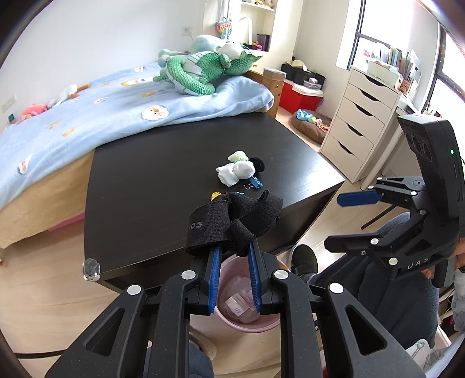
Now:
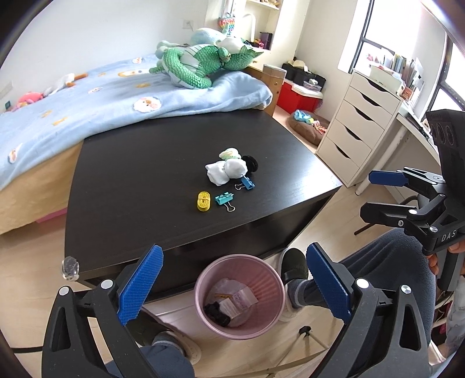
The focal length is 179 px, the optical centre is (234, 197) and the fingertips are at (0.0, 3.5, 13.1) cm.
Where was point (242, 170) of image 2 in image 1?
[250, 171]
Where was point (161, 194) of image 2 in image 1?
[176, 197]
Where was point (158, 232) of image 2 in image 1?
[175, 231]
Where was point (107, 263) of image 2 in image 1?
[128, 262]
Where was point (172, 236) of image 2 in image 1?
[188, 235]
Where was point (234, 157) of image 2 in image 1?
[242, 159]
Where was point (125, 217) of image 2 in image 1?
[143, 219]
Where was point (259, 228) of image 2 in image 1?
[269, 225]
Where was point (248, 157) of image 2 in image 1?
[255, 158]
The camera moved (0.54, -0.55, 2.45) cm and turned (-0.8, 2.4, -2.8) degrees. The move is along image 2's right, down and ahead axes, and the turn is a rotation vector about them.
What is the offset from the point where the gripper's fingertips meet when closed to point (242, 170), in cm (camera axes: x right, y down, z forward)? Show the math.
Match in image 1: (250, 171)
Lens distortion: small
Corrected for the turn = (250, 171) rotated by (0.8, -2.4, 2.8) degrees = (244, 169)
Parallax in x = 244 - 242 = 2 px, too small to triangulate
Estimated depth: about 30.4 cm
Right of the camera = (x - centre x) * depth / focal length = (242 - 234) * 30.4 / 179 = 1.4 cm
Down from the camera = (y - centre y) * depth / focal length = (170 - 197) * 30.4 / 179 = -4.6 cm
From the fingertips = (right, down, depth) - fingertips = (1.4, -4.6, 30.4) - (0.0, 3.5, 13.1) = (1.4, -8.1, 17.3) cm
Between the fingers? no
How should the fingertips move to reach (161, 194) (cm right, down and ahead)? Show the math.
Match in image 1: (176, 197)
Lens distortion: small
Corrected for the turn = (176, 197) rotated by (0.8, -2.4, 2.8) degrees = (168, 191)
Parallax in x = 168 - 161 = 7 px, too small to triangulate
Estimated depth: about 28.5 cm
Right of the camera: about -12.3 cm
Down from the camera: about -0.4 cm
From the fingertips = (right, down, depth) - fingertips = (-12.3, -0.4, 28.5) - (0.0, 3.5, 13.1) = (-12.3, -3.9, 15.4) cm
Between the fingers? no
